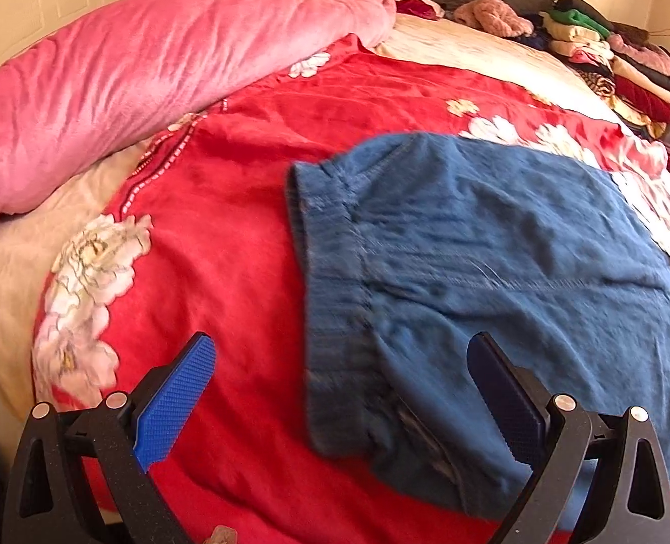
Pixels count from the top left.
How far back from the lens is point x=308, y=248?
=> 20.4 cm
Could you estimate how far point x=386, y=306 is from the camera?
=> 17.1 cm
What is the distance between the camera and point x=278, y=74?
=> 40.9 cm
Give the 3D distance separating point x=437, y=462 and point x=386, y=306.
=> 9.1 cm
